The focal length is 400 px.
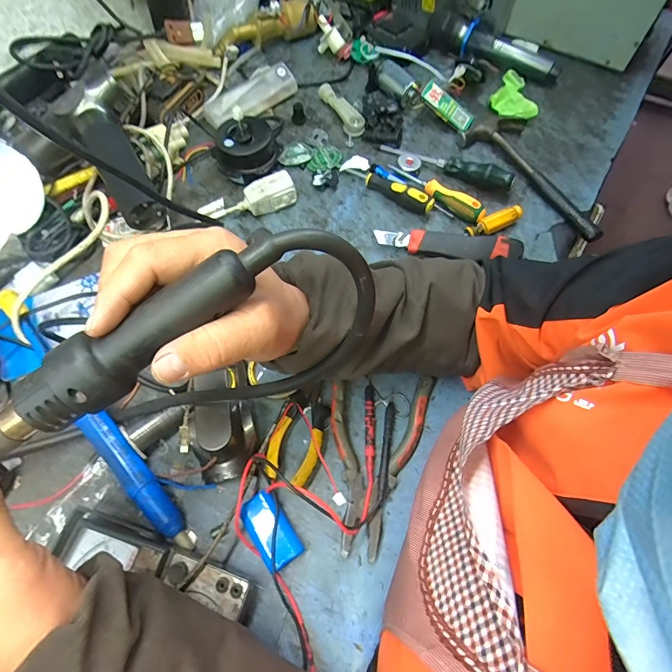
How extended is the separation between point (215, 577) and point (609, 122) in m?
0.869

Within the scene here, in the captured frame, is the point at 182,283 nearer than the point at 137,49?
Yes

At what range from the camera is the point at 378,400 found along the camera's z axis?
0.438m

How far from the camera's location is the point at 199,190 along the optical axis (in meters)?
0.583

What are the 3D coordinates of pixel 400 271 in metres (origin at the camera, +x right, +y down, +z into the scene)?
(0.057, -0.056, 0.347)

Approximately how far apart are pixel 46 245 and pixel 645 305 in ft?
2.109

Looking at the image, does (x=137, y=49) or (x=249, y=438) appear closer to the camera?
(x=249, y=438)

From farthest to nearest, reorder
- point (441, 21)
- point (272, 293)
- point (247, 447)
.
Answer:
point (441, 21) > point (247, 447) > point (272, 293)

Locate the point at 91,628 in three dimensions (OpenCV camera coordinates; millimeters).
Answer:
(-134, 161, 218)

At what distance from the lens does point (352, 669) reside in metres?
0.341

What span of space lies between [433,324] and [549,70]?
690 millimetres

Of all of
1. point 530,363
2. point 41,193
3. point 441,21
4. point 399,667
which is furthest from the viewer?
point 441,21

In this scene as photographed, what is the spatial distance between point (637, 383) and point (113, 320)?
11.12 inches

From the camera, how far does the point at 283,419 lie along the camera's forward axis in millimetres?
418

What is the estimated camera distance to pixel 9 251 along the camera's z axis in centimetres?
48.1

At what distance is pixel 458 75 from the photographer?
27.35 inches

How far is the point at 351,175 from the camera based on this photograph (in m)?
0.584

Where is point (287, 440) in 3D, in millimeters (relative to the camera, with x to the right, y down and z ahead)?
(-52, 112, 427)

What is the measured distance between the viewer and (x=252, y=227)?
0.551m

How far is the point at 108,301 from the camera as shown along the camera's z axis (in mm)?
201

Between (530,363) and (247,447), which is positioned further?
(247,447)

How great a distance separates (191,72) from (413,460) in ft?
2.415

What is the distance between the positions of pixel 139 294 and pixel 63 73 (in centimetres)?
63.0
